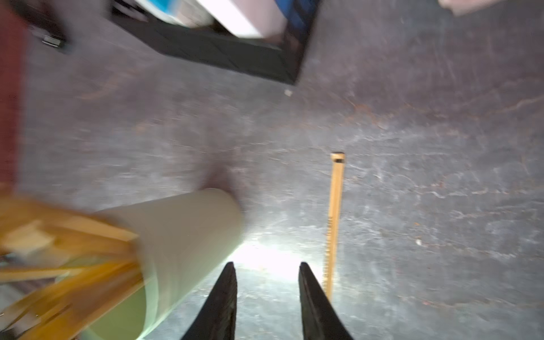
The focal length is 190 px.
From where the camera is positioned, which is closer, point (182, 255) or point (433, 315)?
point (182, 255)

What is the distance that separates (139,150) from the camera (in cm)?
34.8

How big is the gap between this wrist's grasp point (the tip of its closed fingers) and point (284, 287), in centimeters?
20.6

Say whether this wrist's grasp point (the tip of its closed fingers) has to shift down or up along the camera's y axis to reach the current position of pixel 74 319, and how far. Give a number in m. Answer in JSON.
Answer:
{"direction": "down", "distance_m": 0.028}

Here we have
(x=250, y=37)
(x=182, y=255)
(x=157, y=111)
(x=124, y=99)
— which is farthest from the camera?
(x=124, y=99)

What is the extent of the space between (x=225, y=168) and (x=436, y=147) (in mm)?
270

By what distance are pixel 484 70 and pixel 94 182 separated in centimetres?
62.2

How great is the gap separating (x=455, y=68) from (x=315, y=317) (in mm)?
280

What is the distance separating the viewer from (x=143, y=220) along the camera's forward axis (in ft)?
0.525

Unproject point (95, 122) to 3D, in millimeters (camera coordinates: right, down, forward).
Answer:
(-347, -83, 383)

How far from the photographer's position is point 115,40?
36.5 cm

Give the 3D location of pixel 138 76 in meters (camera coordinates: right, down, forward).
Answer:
(-0.237, -0.152, 0.348)

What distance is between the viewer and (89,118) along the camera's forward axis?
389 mm

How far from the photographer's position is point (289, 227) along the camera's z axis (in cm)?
26.6

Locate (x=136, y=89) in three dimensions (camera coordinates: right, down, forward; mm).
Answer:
(-242, -132, 349)

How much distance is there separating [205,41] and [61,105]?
0.427m

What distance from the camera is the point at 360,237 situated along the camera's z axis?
0.785 ft

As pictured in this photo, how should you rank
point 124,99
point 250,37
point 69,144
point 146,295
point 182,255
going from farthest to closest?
point 69,144, point 124,99, point 250,37, point 182,255, point 146,295

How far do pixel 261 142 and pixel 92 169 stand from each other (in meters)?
0.365

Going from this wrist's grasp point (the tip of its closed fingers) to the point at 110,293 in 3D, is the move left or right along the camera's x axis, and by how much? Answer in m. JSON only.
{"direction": "left", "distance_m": 0.101}

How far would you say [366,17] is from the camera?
0.235 metres

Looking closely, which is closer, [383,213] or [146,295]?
[146,295]

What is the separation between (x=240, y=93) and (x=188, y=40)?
0.289 feet

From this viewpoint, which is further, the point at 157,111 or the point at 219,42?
the point at 157,111

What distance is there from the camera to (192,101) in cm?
31.3

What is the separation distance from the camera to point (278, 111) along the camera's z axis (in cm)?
26.9

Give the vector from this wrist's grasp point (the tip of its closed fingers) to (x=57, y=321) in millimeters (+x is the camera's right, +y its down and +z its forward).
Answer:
(-111, 25, 5)
